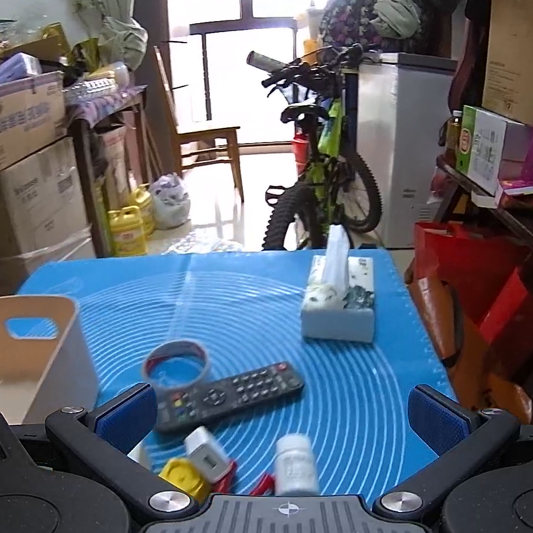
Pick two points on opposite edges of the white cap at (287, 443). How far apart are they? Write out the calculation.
True size ≈ 3.1 cm
Opposite edges: (275, 444), (310, 442)
Size in pixels = √((310 − 275)² + (444 − 442)²) = 35 px
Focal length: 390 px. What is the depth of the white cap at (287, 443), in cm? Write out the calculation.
Depth = focal length × true size / size in pixels = 390 × 3.1 / 35 = 34.5 cm
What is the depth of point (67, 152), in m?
1.099
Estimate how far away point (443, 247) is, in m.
1.066
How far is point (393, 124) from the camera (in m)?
1.360
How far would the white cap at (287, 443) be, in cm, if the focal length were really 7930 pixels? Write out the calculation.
Depth = focal length × true size / size in pixels = 7930 × 3.1 / 35 = 702.4 cm
